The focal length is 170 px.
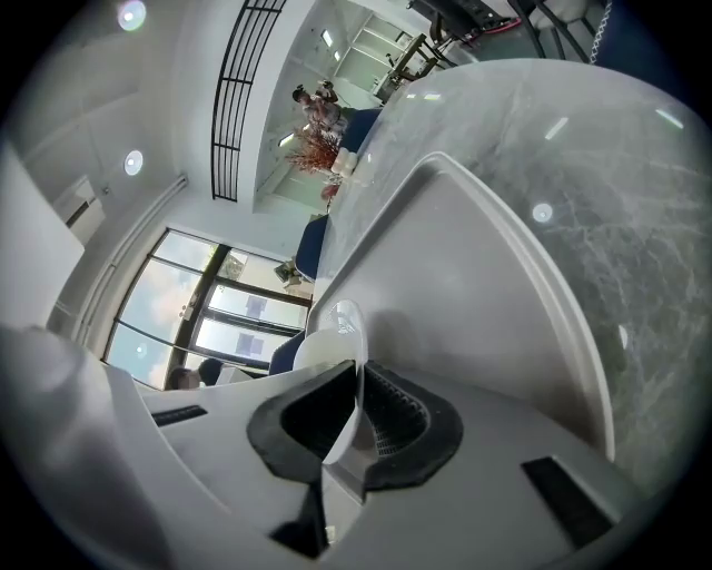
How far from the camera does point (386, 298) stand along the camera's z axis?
0.16 meters

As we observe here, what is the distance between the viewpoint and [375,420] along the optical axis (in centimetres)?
8.5

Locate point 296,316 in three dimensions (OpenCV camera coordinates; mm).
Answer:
(-1420, 848, 3735)

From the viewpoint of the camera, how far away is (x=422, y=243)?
132 mm

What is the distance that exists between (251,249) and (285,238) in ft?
3.06

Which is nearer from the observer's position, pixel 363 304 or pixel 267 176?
pixel 363 304

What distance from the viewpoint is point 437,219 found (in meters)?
0.12

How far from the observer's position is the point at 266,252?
3.93m

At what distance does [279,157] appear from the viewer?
423.0cm

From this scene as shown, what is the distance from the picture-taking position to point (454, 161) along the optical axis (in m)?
0.10

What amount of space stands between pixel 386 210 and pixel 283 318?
3916 mm

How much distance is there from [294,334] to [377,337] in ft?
12.56

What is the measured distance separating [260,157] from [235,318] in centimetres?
374.0

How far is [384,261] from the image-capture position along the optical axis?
0.590 ft

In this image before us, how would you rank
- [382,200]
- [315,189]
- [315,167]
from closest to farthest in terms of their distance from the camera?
[382,200], [315,167], [315,189]

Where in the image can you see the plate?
(356, 331)

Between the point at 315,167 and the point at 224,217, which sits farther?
the point at 224,217

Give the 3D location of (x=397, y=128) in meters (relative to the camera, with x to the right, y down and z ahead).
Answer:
(0.086, -0.326, 0.284)
